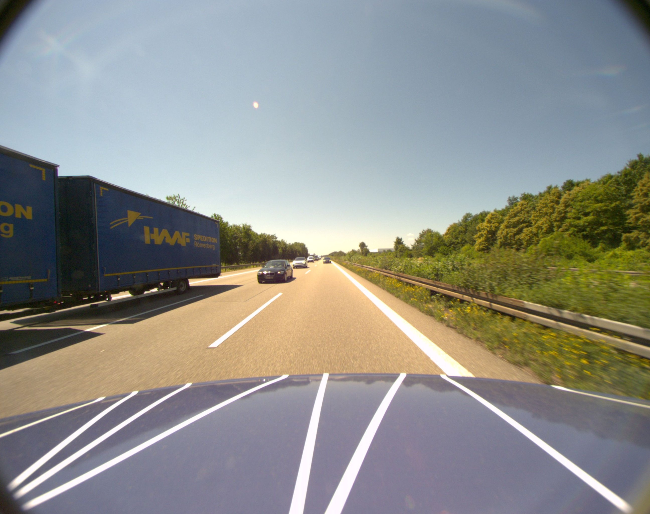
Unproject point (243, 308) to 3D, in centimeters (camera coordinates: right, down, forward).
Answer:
(-280, 164, 770)

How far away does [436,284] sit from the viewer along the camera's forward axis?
22.0ft

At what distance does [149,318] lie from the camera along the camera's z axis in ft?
22.2

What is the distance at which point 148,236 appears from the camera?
27.7ft

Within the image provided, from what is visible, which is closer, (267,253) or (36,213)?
(36,213)

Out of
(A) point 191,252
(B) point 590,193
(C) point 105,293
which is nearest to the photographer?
(C) point 105,293

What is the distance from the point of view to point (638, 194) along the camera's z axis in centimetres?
2595

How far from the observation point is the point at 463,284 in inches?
233

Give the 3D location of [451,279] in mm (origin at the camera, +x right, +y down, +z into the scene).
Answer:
(3723, 583, 6782)

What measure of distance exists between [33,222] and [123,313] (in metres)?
3.63

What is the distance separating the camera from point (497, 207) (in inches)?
2462

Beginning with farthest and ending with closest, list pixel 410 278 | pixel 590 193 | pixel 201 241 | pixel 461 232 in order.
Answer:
pixel 461 232, pixel 590 193, pixel 201 241, pixel 410 278

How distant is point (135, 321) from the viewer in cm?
654

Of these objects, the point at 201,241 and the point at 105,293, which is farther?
the point at 201,241

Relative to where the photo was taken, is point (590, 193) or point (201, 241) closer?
point (201, 241)

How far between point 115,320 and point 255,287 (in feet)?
22.7

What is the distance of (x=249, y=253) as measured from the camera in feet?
176

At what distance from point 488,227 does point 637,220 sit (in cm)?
2663

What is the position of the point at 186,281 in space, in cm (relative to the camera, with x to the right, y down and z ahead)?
(-671, 106, 1097)

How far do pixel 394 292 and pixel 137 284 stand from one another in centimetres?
943

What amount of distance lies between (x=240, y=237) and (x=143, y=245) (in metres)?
40.3

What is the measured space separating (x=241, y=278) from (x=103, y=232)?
13090 millimetres

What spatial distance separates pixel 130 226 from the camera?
25.2ft
